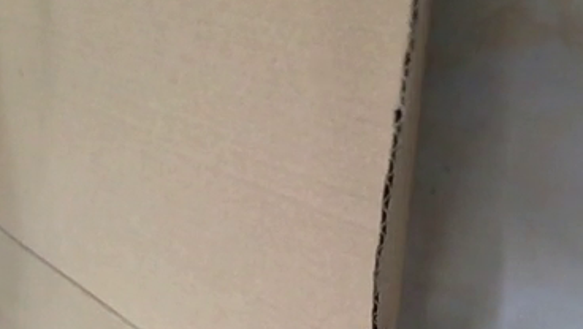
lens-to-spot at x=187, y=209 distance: 9.3 in
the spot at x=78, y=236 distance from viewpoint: 11.9 in
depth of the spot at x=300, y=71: 7.3 in
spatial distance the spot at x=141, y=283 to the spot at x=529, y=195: 6.5 in
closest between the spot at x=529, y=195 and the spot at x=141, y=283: the spot at x=529, y=195
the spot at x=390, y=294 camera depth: 7.5 in
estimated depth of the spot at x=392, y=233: 7.0 in
